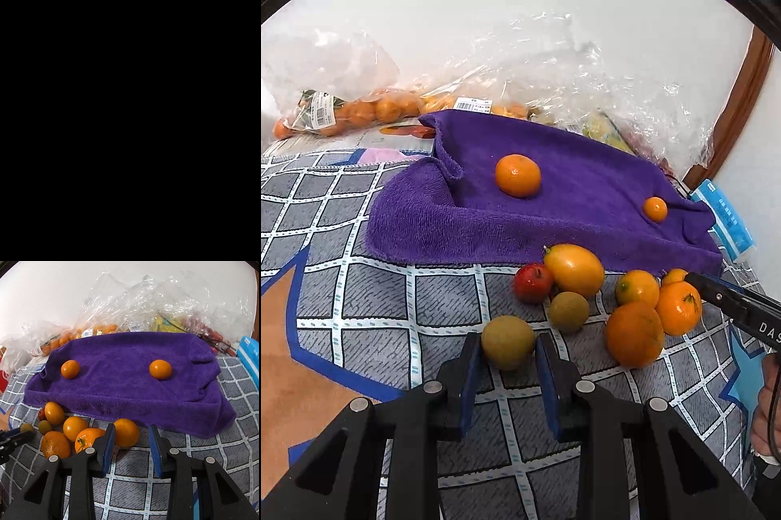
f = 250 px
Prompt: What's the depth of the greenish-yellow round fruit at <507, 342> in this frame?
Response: The greenish-yellow round fruit at <507, 342> sits 107 millimeters from the camera.

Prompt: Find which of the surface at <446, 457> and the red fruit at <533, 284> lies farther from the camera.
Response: Checking the surface at <446, 457> against the red fruit at <533, 284>, the farther from the camera turns out to be the red fruit at <533, 284>.

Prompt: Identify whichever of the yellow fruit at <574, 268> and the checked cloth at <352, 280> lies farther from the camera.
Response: In terms of distance to the camera, between the yellow fruit at <574, 268> and the checked cloth at <352, 280> the larger belongs to the yellow fruit.

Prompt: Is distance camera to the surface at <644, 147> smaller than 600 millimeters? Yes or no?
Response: Yes.

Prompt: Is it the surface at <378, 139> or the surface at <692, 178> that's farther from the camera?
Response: Of the surface at <378, 139> and the surface at <692, 178>, the one with the larger depth is the surface at <692, 178>.

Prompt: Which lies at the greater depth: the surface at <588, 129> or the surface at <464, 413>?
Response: From the camera's viewpoint, the farther of the surface at <588, 129> and the surface at <464, 413> is the surface at <588, 129>.

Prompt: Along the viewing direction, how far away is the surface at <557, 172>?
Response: The surface at <557, 172> sits 272 millimeters from the camera.

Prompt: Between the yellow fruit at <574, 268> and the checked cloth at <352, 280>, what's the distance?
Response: From the yellow fruit at <574, 268> to the checked cloth at <352, 280> it is 130 millimeters.

